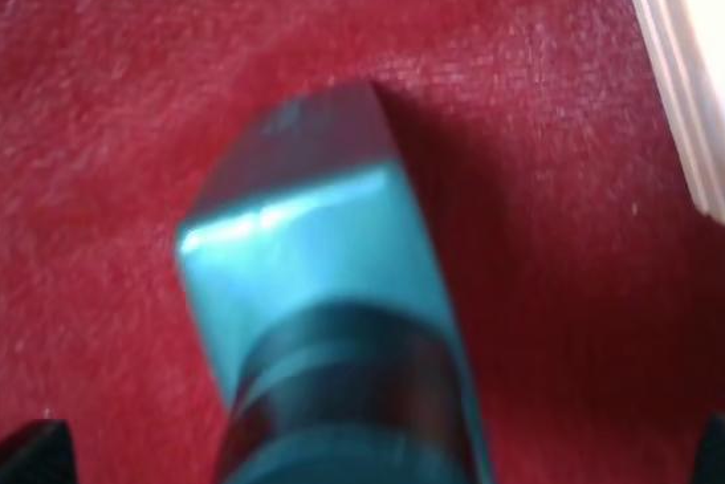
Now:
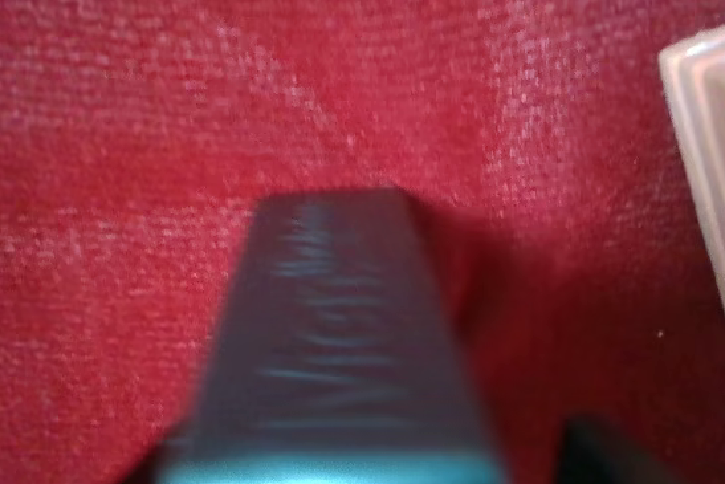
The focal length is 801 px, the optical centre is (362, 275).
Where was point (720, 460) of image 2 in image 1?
[691, 327]
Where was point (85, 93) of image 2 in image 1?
[144, 3]
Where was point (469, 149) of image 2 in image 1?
[467, 47]
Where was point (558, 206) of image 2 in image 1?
[543, 96]
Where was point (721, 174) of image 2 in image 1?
[676, 52]
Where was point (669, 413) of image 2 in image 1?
[645, 283]
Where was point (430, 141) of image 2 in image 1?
[433, 40]
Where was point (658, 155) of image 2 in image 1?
[626, 50]
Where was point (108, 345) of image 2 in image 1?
[161, 229]
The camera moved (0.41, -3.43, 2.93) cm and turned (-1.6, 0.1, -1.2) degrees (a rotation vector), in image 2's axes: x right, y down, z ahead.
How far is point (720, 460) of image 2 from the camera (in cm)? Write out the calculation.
Match in image 1: (691, 327)
Lens distortion: small
Without the rotation = (691, 327) rotated by (1.6, -0.1, 1.2) degrees = (688, 311)
Disparity in y = 311 − 460 = -149 px
Pixels from centre = 311 − 275 = 36 px
Depth = (focal length × move down − pixels from centre × move ahead) ÷ disparity = (801 × (-3.43) − 36 × 2.93) ÷ (-149) = (-2747.43 − 105.48) ÷ (-149) = -2852.91 ÷ (-149) = 19.1 cm
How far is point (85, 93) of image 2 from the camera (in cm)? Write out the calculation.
Match in image 1: (144, 3)
Lens distortion: small
Without the rotation = (144, 3) rotated by (1.6, -0.1, 1.2) degrees = (146, -27)
Disparity in y = -27 − 93 = -120 px
Pixels from centre = -27 − 275 = -302 px
Depth = (focal length × move down − pixels from centre × move ahead) ÷ disparity = (801 × (-3.43) − (-302) × 2.93) ÷ (-120) = (-2747.43 − (-884.86)) ÷ (-120) = -1862.57 ÷ (-120) = 15.5 cm
